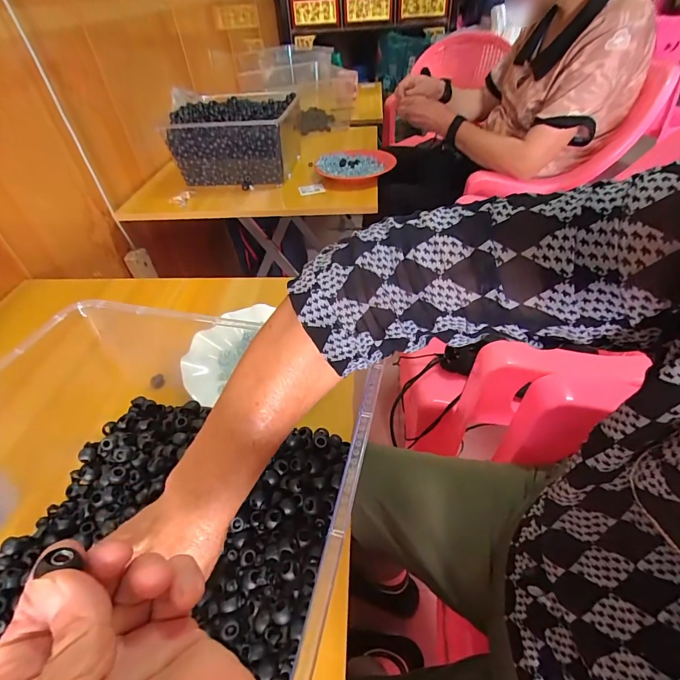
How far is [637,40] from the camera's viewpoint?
28.16 inches

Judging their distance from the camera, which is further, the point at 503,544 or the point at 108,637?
the point at 503,544

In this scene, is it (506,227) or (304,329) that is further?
(304,329)

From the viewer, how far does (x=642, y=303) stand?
0.182 m

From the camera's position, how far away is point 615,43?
28.35 inches

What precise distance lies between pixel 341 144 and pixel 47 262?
988mm

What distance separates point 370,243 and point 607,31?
2.824 feet

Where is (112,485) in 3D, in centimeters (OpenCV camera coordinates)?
(-20.5, 13.1, 34.1)

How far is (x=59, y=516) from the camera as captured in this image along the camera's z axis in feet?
1.119

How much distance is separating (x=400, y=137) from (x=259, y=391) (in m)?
1.645

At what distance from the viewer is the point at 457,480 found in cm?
45.6

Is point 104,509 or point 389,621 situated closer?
point 104,509

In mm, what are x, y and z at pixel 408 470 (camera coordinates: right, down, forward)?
(85, 161, 465)

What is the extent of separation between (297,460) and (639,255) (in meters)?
0.298

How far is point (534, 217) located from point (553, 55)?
925mm

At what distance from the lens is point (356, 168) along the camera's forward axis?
94.9 cm

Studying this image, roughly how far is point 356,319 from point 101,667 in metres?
0.190

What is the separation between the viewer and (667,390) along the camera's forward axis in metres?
0.177

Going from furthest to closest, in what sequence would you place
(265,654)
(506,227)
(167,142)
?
(167,142) → (265,654) → (506,227)

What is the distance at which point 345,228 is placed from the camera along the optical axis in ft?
4.933

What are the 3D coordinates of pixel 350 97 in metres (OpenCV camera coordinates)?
(0.043, -1.018, 1.605)

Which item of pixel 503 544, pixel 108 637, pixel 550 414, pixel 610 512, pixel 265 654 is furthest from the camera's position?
pixel 550 414

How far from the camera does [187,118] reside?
0.921m
